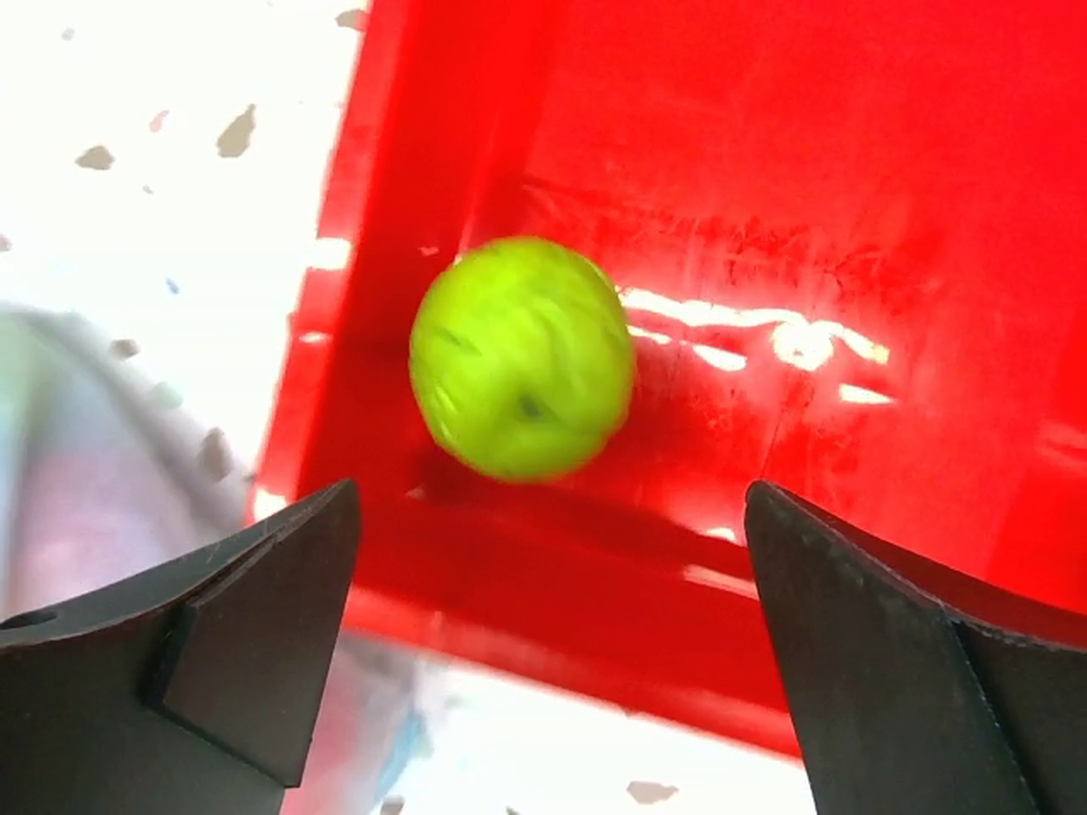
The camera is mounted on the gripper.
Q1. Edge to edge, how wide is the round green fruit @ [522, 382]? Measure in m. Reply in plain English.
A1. The round green fruit @ [522, 382] has a width of 0.064 m.

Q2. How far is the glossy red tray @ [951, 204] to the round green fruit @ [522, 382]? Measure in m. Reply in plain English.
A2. The segment joining the glossy red tray @ [951, 204] and the round green fruit @ [522, 382] has a length of 0.163 m.

